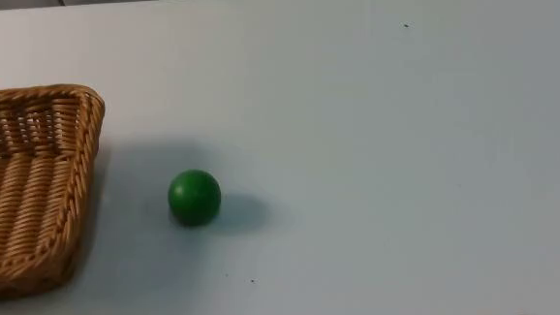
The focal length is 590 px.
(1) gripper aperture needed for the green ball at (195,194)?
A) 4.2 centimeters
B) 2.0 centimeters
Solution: A
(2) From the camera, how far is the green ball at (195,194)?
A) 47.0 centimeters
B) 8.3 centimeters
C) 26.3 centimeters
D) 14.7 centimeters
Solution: A
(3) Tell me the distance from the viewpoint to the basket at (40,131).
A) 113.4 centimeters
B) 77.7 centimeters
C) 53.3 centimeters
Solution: C
